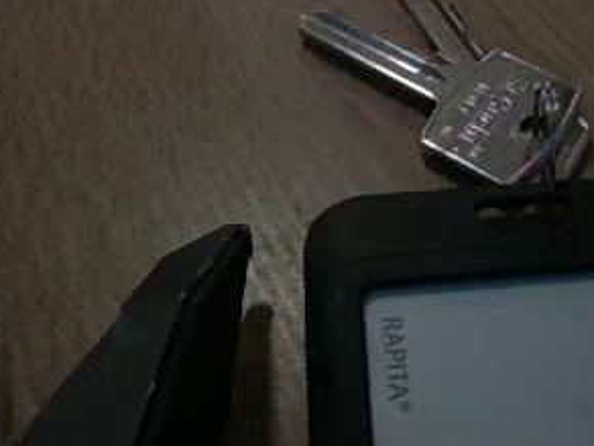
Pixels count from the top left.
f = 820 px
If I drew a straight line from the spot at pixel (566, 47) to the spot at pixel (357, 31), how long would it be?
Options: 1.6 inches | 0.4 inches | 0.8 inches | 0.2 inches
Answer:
1.6 inches
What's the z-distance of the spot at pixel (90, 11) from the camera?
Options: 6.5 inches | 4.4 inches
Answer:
6.5 inches
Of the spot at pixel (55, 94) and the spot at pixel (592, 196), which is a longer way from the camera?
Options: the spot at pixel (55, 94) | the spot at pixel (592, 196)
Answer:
the spot at pixel (55, 94)
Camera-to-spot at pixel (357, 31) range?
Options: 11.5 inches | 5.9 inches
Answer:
5.9 inches
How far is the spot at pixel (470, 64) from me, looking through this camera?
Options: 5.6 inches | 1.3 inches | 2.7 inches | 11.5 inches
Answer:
5.6 inches
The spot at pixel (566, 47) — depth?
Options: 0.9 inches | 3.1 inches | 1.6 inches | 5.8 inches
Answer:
5.8 inches
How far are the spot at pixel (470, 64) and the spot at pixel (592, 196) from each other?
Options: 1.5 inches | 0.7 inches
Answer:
1.5 inches
